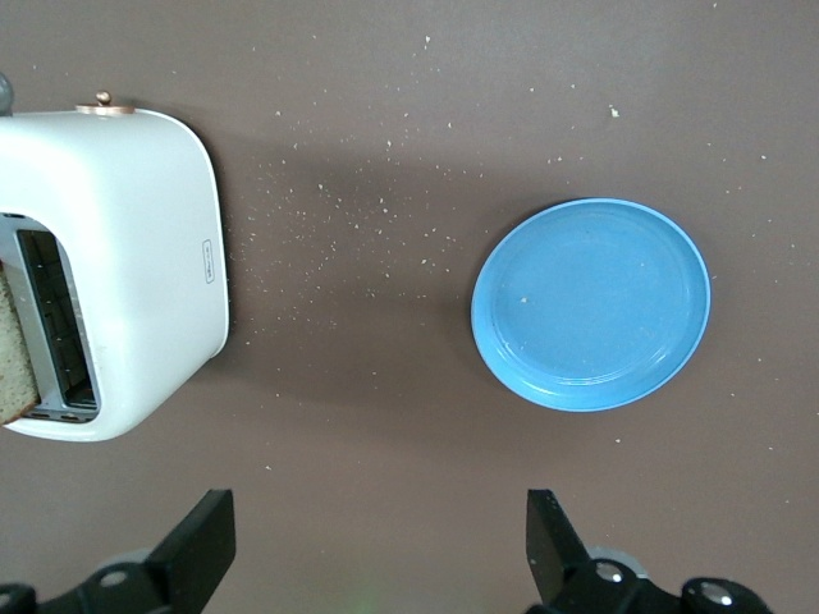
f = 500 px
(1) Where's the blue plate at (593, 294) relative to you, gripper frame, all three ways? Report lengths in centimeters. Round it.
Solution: Right 17 cm, up 5 cm, forward 28 cm.
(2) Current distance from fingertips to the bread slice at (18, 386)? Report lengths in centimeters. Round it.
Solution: About 31 cm.
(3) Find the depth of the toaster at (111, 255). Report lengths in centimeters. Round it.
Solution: About 31 cm.
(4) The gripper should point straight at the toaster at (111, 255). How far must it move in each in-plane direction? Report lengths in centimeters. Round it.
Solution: Left 18 cm, up 9 cm.
